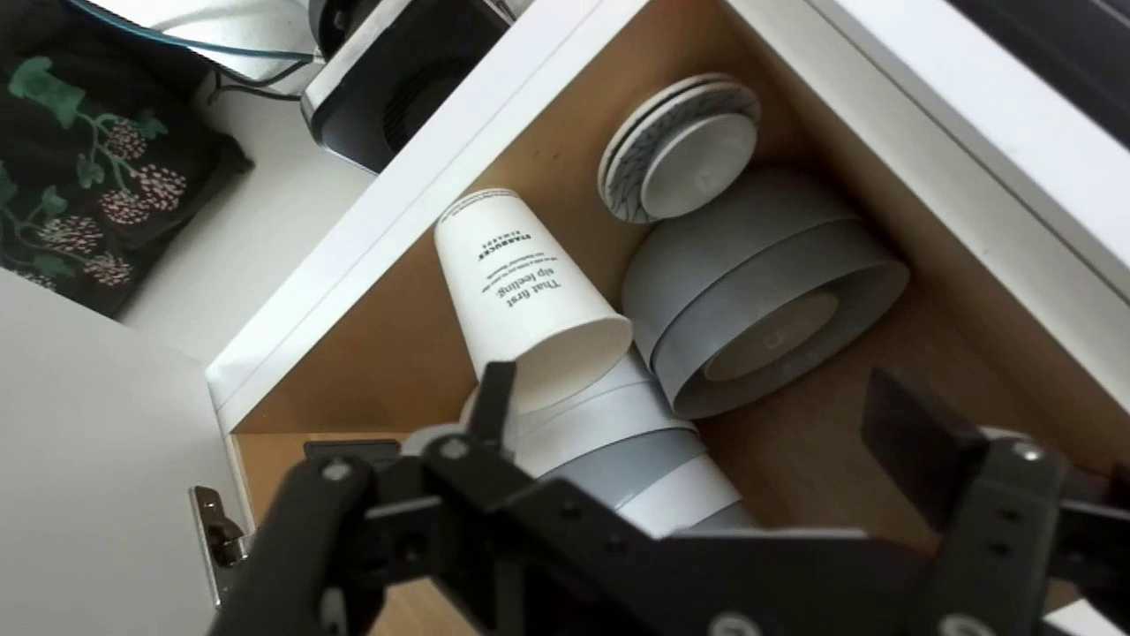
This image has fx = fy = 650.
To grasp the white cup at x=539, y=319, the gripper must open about 2.5 inches.
